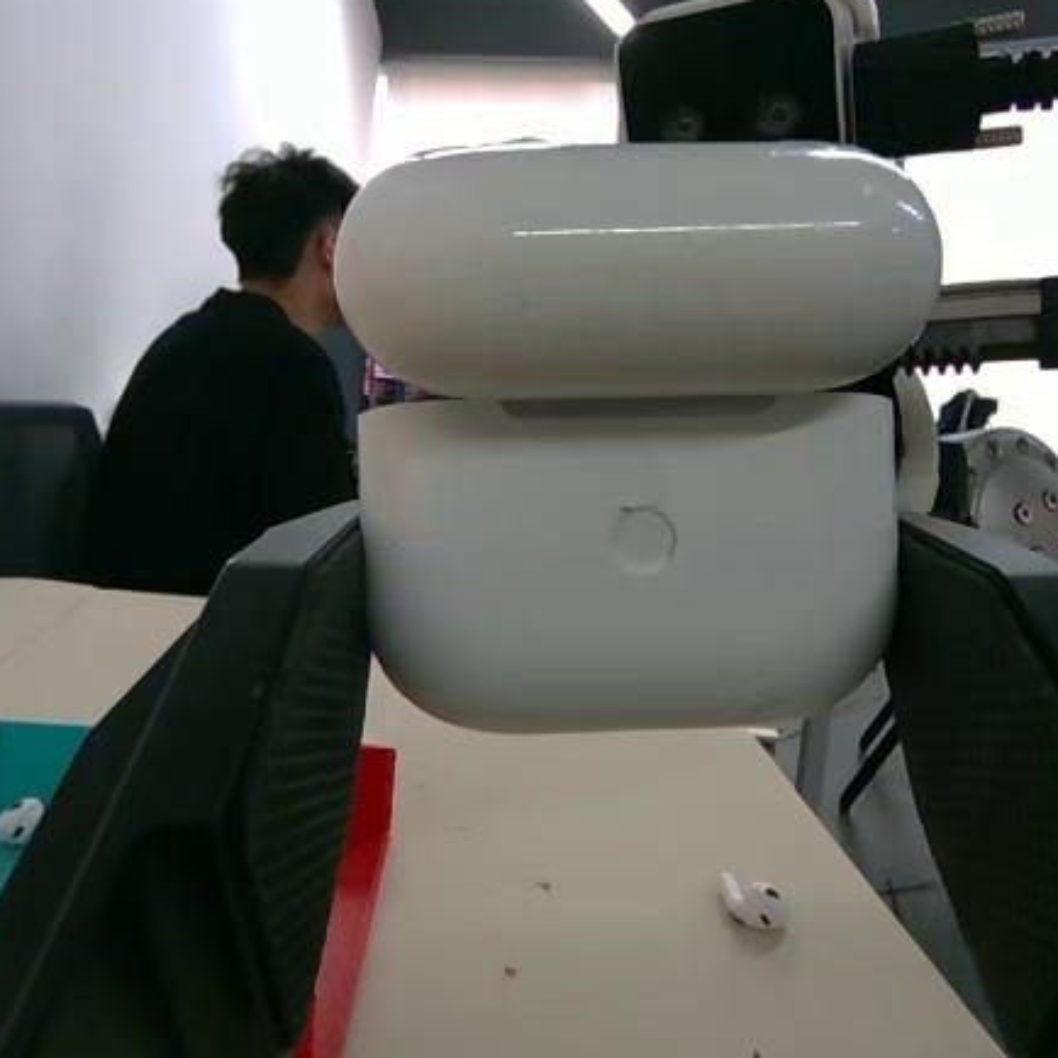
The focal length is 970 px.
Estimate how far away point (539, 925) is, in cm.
32.3
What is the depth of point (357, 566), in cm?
9.1
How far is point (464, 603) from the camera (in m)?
0.088
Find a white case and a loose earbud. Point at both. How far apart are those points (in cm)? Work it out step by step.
White case: pixel (630, 435), depth ≈ 8.8 cm
Loose earbud: pixel (752, 903), depth ≈ 34.2 cm
Difference across the image ≈ 16.8 cm
Depth difference = 34.2 − 8.8 = 25.4 cm
Total distance = √(difference across the image² + depth difference²) = √(16.8² + 25.4²) = 30.5 cm
